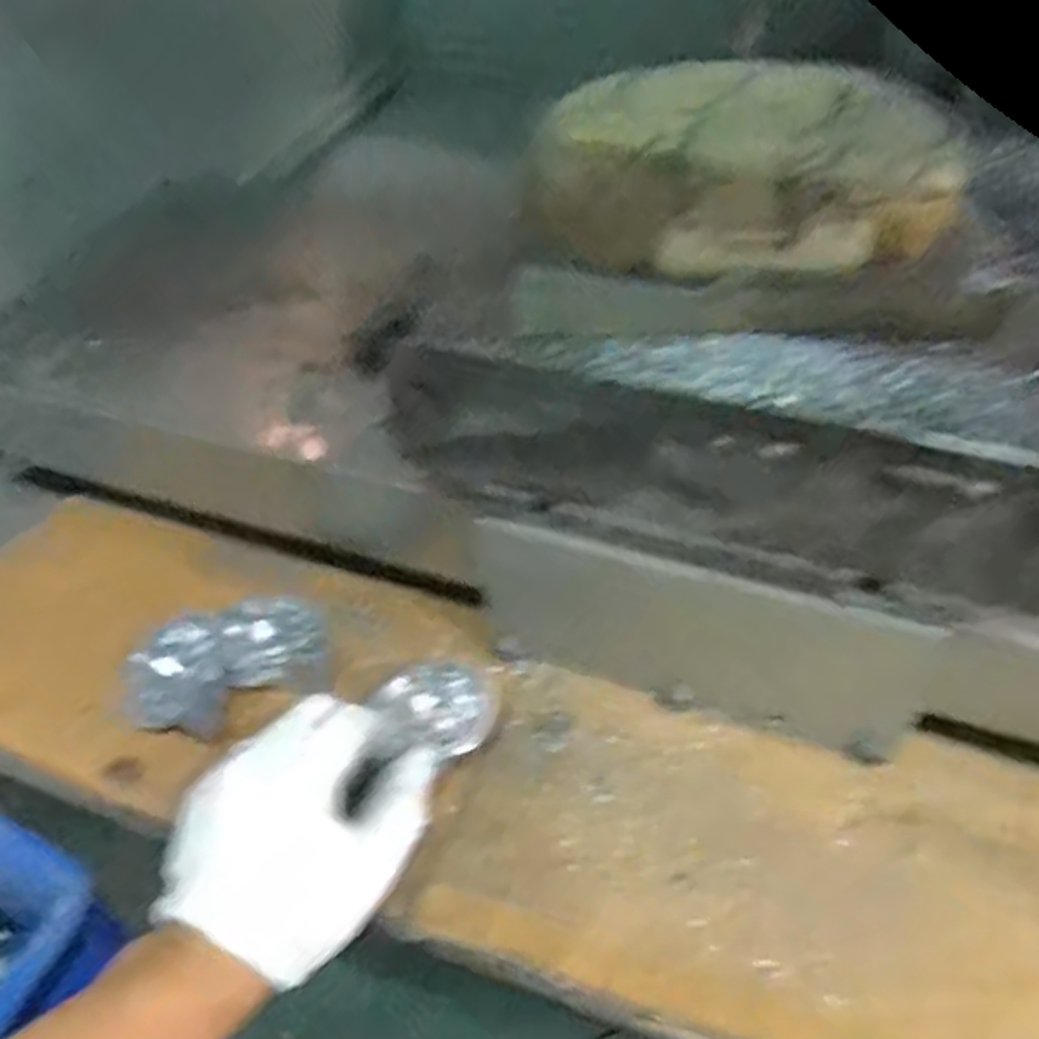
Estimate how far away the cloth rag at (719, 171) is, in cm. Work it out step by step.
Endpoints: (528, 171), (968, 171)
True size ~ 19.2 cm
Apparent size = 968 - 528 = 440 px
Focal length ~ 980 px
Distance from the camera = focal length * true size / apparent size = 980 * 19.2 / 440 = 42.8 cm
